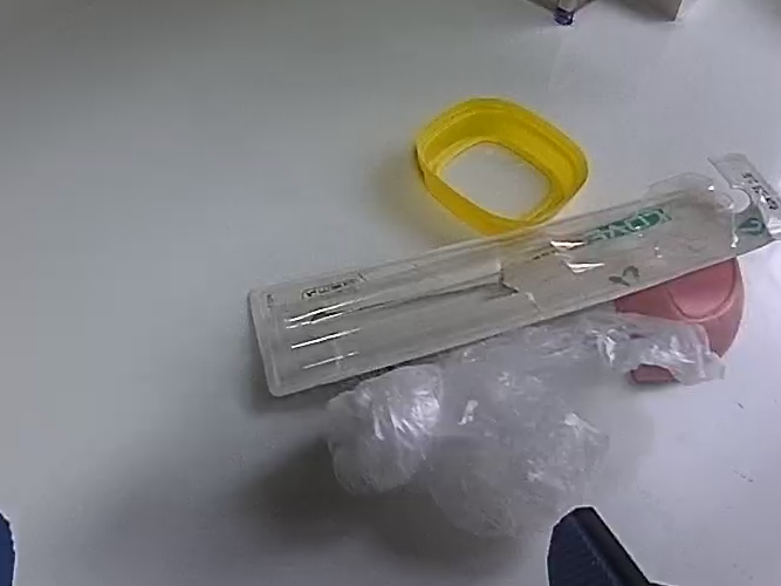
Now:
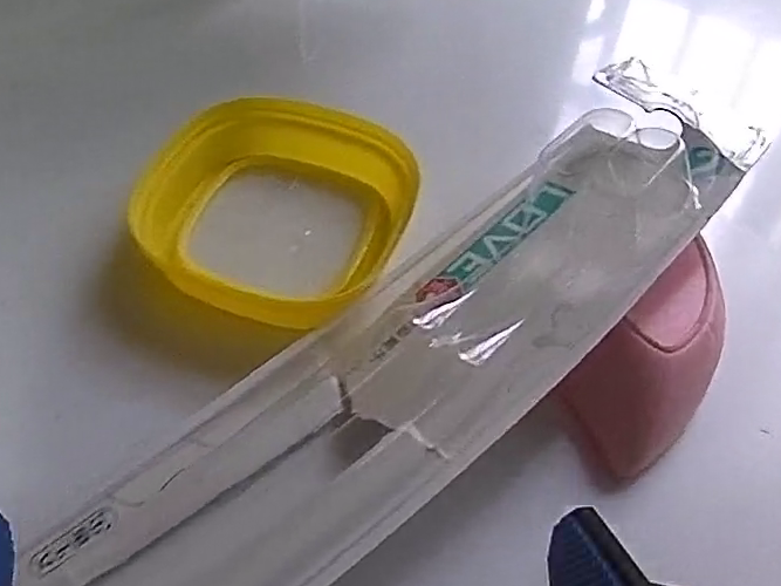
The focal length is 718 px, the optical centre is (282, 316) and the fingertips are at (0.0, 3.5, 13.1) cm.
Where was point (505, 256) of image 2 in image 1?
[616, 237]
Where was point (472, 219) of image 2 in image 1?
[605, 211]
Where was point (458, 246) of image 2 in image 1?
[592, 223]
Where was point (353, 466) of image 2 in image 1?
[494, 300]
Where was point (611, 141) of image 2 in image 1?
[706, 197]
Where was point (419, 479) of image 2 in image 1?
[524, 314]
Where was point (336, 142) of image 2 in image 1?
[548, 146]
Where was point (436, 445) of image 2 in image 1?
[538, 303]
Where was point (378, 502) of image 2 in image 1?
[501, 316]
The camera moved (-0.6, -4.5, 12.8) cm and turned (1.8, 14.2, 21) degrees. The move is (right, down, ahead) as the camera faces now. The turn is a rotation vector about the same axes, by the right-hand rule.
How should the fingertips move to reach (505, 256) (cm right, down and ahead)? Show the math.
In image 1: (616, 237)
Lens distortion: too large to triangulate
Depth by eye: about 16.8 cm
Right of the camera: about 5.4 cm
Down from the camera: about -1.5 cm
Offset = (right, down, depth) - fingertips = (5.4, -1.5, 16.8) - (0.0, 3.5, 13.1) = (5.4, -5.0, 3.7) cm
Would the fingertips close on that exact spot? no
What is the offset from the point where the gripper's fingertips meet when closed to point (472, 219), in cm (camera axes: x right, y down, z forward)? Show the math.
In image 1: (605, 211)
Lens distortion: too large to triangulate
Depth by eye: about 18.2 cm
Right of the camera: about 5.0 cm
Down from the camera: about -2.5 cm
Offset = (right, down, depth) - fingertips = (5.0, -2.5, 18.2) - (0.0, 3.5, 13.1) = (5.0, -6.0, 5.1) cm
Would the fingertips close on that exact spot? no
